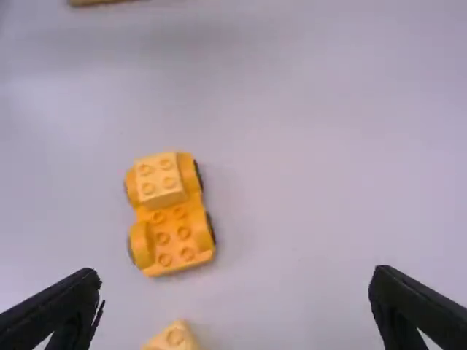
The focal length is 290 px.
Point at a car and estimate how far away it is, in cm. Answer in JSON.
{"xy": [174, 233], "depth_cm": 20.7}
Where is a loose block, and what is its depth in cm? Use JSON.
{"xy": [174, 337], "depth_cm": 17.8}
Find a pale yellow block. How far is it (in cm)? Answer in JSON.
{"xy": [161, 178], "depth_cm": 20.9}
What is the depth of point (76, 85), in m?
0.325
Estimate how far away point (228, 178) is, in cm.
25.2
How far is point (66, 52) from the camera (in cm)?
35.7
